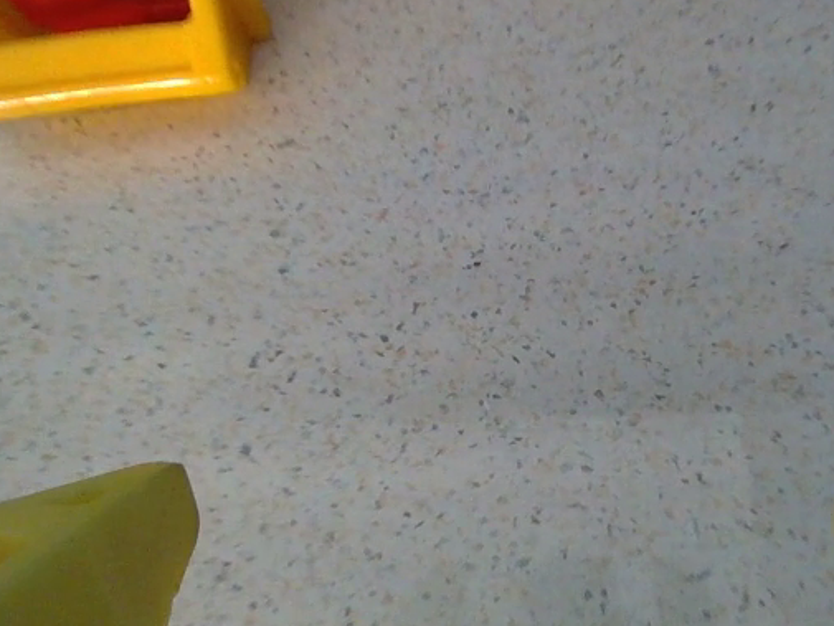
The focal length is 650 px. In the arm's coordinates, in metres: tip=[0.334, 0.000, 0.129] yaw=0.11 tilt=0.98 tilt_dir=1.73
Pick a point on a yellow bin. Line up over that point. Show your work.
Yellow bin: at (28, 71)
Going straight down, the gripper lands at: (538, 564)
Error right in the image ≈ -0.194 m
Error up in the image ≈ 0.173 m
Image right, in the arm's axes = (cos(yaw), sin(yaw)) = (cos(0.11), sin(0.11)) = (0.994, 0.110)
Image up, in the arm's axes = (-sin(yaw), cos(yaw)) = (-0.110, 0.994)
Move = error right × image right + error up × image up = -0.194 × (0.994, 0.110) + 0.173 × (-0.110, 0.994) = (-0.212, 0.151) m
Goal = tip + move = (0.334, 0.000) + (-0.212, 0.151) = (0.122, 0.151) m
Length of the move = √((-0.212)² + 0.151²) = 0.260 m
Lined up before moving (within 0.02 m)? 0.260 ≥ 0.02, so no
